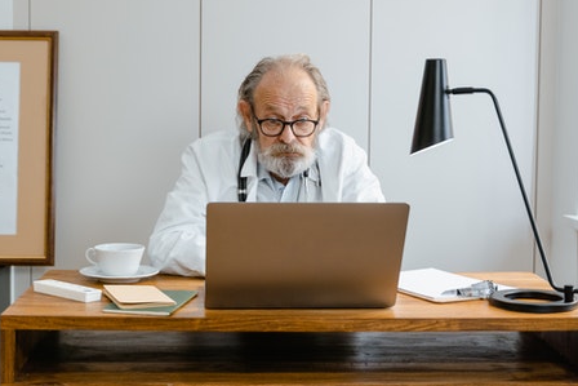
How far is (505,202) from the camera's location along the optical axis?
3276 millimetres

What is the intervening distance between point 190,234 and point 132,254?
315 millimetres

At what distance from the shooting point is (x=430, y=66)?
2.02 metres

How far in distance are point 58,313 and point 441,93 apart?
0.97 metres

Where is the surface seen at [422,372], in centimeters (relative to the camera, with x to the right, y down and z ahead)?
(29, 38, 189)

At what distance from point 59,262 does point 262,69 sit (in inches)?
43.8

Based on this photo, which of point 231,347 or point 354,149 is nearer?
point 231,347

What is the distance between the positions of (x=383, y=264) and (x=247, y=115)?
112 centimetres

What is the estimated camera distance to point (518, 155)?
10.8 ft

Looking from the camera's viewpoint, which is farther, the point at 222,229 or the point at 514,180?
the point at 514,180

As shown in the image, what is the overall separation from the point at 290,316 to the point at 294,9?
1.64m

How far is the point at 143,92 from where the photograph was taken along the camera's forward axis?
3.17m

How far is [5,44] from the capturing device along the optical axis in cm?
312

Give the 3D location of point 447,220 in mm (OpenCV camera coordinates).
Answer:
(587, 100, 3273)

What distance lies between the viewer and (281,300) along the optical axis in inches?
73.5

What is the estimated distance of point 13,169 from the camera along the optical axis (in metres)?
3.14

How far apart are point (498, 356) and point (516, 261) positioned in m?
1.35

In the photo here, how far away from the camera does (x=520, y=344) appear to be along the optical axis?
2.11 meters

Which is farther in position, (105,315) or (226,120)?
(226,120)

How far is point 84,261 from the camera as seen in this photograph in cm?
322

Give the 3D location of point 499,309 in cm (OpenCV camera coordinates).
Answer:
(46, 25, 193)
